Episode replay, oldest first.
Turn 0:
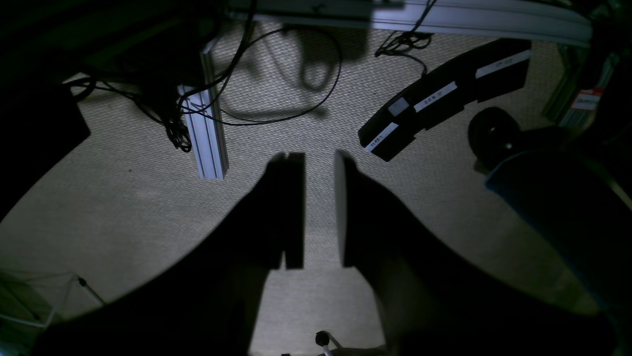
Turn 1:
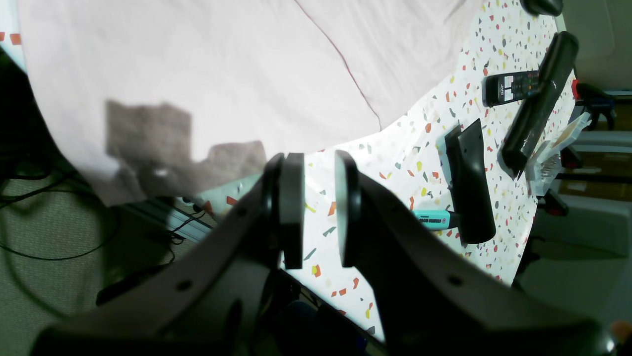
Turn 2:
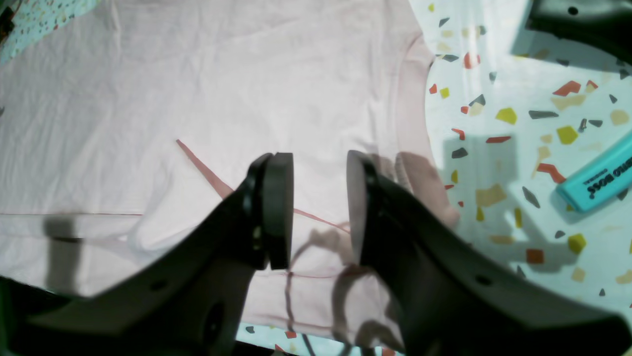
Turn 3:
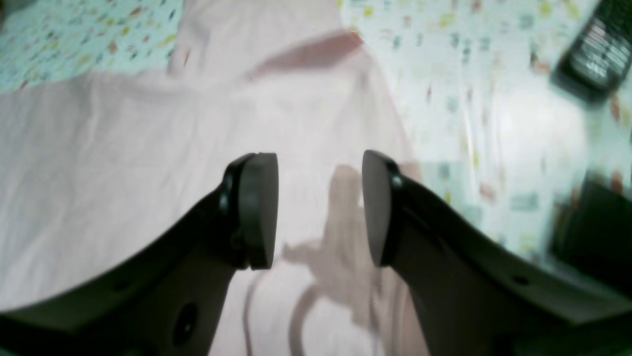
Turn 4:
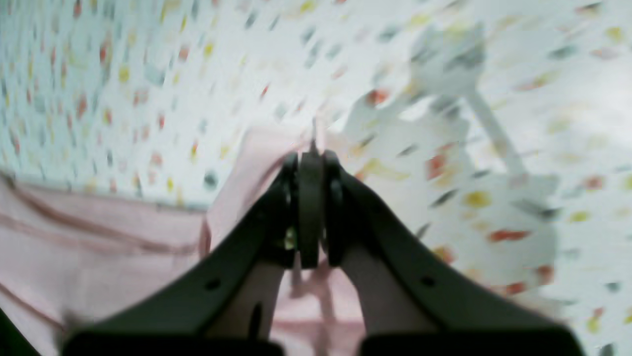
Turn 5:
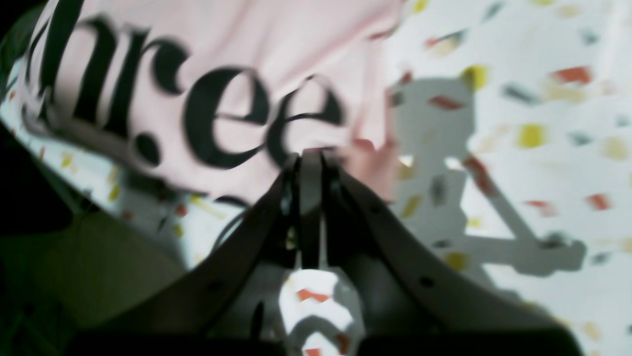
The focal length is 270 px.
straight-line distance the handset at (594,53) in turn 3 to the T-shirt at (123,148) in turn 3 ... 17 inches.
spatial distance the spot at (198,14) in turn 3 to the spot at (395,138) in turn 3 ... 11 inches.
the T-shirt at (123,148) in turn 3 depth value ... 11 inches.
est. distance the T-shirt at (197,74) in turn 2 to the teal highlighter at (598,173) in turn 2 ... 14 inches.
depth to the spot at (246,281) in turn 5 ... 2 inches.
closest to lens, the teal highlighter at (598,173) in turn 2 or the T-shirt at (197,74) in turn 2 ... The teal highlighter.
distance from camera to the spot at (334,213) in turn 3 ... 9 inches.
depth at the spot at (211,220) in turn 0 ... 31 inches.
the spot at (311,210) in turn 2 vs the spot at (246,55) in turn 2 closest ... The spot at (311,210) in turn 2.
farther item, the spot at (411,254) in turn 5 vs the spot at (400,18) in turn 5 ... The spot at (400,18) in turn 5.
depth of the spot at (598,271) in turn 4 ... 6 inches.
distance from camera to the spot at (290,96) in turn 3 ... 11 inches.
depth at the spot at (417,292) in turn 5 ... 2 inches.
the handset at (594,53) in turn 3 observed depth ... 8 inches.
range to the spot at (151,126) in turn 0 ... 23 inches.
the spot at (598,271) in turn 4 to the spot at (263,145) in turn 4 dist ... 9 inches.
